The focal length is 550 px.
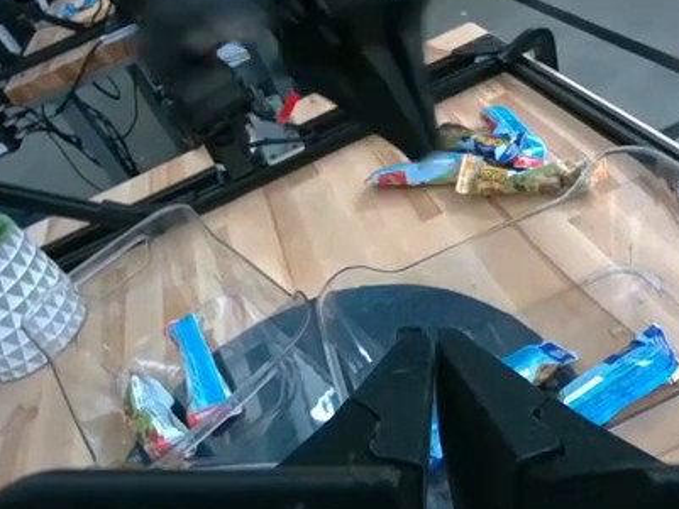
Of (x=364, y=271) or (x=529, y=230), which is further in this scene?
(x=364, y=271)

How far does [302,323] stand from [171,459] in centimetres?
15.3

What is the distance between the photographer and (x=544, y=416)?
67 mm

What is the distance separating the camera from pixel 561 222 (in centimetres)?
48.0

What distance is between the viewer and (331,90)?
0.840 feet

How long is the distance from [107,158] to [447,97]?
134.5cm

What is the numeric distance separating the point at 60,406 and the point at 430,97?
0.479m

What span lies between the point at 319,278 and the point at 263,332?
0.254 ft

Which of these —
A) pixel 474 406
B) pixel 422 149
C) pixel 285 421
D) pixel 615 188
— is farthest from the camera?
pixel 615 188

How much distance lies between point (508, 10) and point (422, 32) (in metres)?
3.006

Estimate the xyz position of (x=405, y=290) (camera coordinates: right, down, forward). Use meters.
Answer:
(0.060, 0.032, 0.489)

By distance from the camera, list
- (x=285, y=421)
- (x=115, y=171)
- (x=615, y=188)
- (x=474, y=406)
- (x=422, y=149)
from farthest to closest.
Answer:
(x=115, y=171) → (x=615, y=188) → (x=285, y=421) → (x=422, y=149) → (x=474, y=406)

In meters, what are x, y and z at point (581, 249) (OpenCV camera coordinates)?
(0.206, -0.004, 0.452)

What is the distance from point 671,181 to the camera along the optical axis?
18.20 inches

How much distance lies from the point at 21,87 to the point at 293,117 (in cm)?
112.6

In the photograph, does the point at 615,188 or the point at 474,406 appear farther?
the point at 615,188

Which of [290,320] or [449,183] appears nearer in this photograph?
[290,320]

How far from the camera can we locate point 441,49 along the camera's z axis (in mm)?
803

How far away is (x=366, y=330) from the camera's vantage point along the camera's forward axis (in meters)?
0.471

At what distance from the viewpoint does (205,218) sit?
70.1 centimetres

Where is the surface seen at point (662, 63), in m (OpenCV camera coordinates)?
(1.252, -0.743, 2.028)

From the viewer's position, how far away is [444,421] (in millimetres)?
93

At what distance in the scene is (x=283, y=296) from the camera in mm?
539
